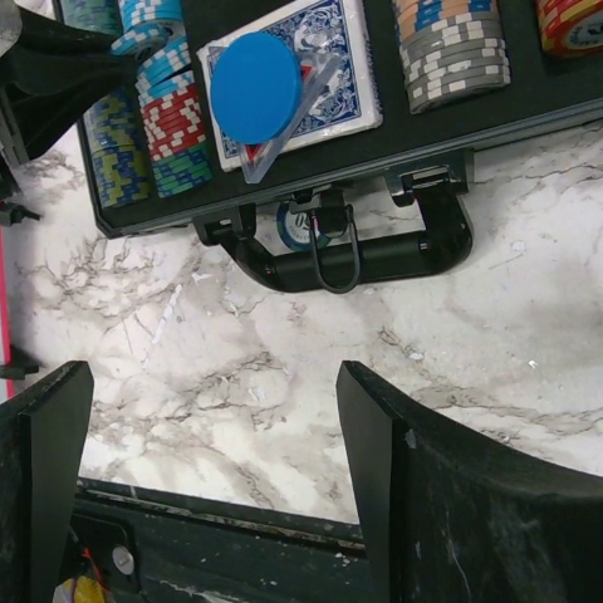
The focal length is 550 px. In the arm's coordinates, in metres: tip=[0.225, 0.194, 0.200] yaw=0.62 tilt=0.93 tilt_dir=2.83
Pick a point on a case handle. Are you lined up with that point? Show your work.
Case handle: at (354, 258)
Spot straight below the gripper: (445, 290)
Error right in the image ≈ -0.039 m
Error up in the image ≈ 0.018 m
Image right, in the arm's axes = (cos(yaw), sin(yaw)) = (cos(0.62), sin(0.62)) = (0.814, 0.581)
Image up, in the arm's axes = (-sin(yaw), cos(yaw)) = (-0.581, 0.814)
Move = error right × image right + error up × image up = -0.039 × (0.814, 0.581) + 0.018 × (-0.581, 0.814) = (-0.042, -0.008) m
Goal = tip + move = (0.225, 0.194) + (-0.042, -0.008) = (0.183, 0.186) m
Length of the move = √((-0.042)² + (-0.008)²) = 0.043 m
Lined up (within 0.02 m)? 0.043 ≥ 0.02, so no
